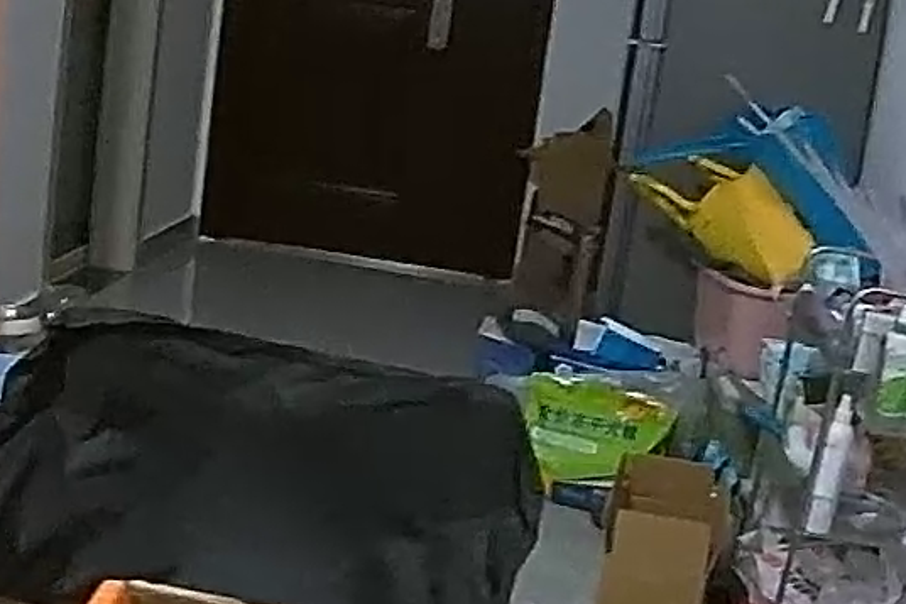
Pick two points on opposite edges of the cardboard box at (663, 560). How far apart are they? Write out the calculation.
Physical span ≈ 17.0 cm
Edge pixels: (607, 553), (713, 568)
Apparent span = √((713 − 607)² + (568 − 553)²) = 107 px
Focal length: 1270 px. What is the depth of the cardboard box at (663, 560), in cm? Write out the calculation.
Distance = focal length × physical span ÷ apparent span = 1270 × 17.0 ÷ 107 = 201.8 cm
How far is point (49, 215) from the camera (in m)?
3.409
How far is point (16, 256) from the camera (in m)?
3.166
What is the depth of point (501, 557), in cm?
103.4
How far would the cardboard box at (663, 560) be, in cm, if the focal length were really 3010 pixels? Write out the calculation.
Distance = focal length × physical span ÷ apparent span = 3010 × 17.0 ÷ 107 = 478.2 cm
